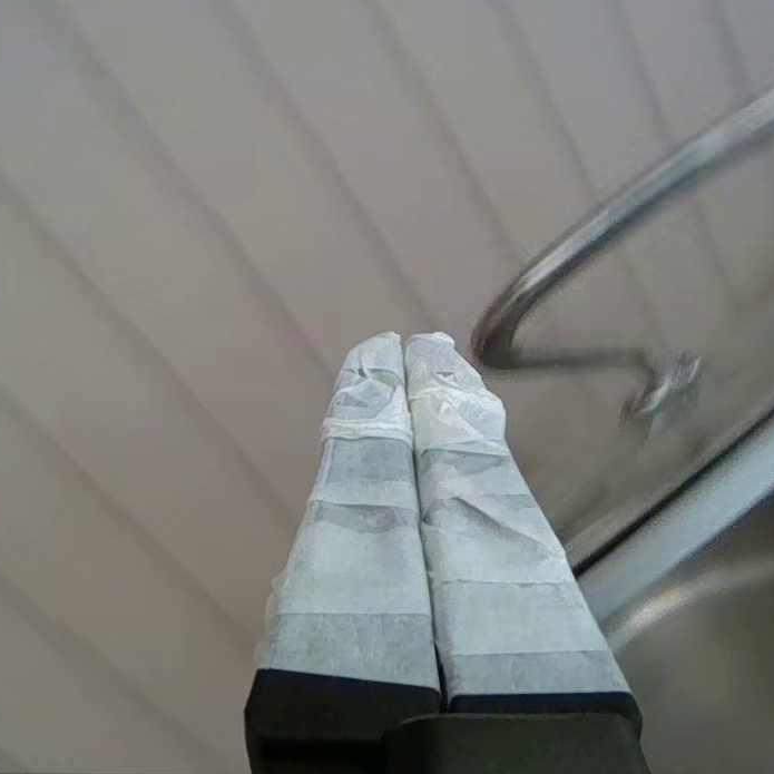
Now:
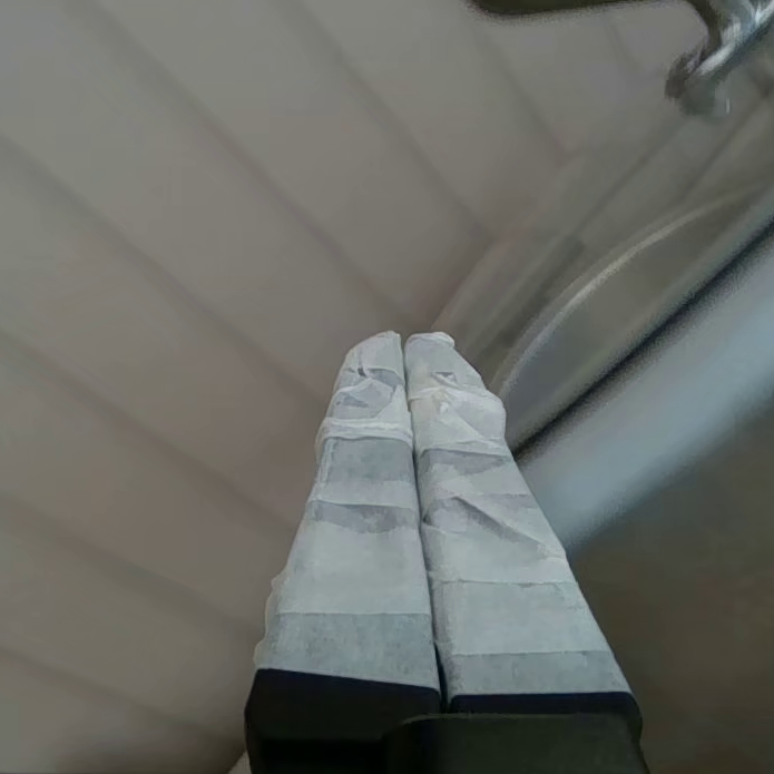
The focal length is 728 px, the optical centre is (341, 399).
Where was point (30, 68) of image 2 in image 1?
[190, 302]
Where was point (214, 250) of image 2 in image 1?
[298, 455]
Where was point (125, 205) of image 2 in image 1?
[236, 411]
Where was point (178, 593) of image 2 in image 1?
[199, 746]
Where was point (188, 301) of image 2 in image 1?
[268, 493]
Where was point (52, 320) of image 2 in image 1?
[156, 494]
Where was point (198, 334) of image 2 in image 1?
[270, 522]
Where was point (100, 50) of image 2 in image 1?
[246, 295]
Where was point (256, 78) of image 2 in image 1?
[360, 327]
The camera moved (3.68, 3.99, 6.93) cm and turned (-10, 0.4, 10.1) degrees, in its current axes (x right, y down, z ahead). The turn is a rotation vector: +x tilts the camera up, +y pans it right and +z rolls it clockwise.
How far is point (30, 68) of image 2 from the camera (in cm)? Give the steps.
In image 1: (190, 302)
Lens distortion: small
Without the rotation = (190, 302) rotated by (10, -0.4, -10.1) degrees = (152, 199)
Disparity in y = 199 - 68 = 131 px
Pixels from centre = 199 - 399 = -200 px
Depth = (focal length * move down - pixels from centre * move ahead) / disparity = (728 * 3.99 - (-200) * 6.93) / 131 = (2904.72 - (-1386)) / 131 = 4290.72 / 131 = 32.8 cm
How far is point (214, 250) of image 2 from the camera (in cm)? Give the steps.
In image 1: (298, 455)
Lens distortion: small
Without the rotation = (298, 455) rotated by (10, -0.4, -10.1) degrees = (292, 335)
Disparity in y = 335 - 250 = 85 px
Pixels from centre = 335 - 399 = -64 px
Depth = (focal length * move down - pixels from centre * move ahead) / disparity = (728 * 3.99 - (-64) * 6.93) / 85 = (2904.72 - (-443.52)) / 85 = 3348.24 / 85 = 39.4 cm
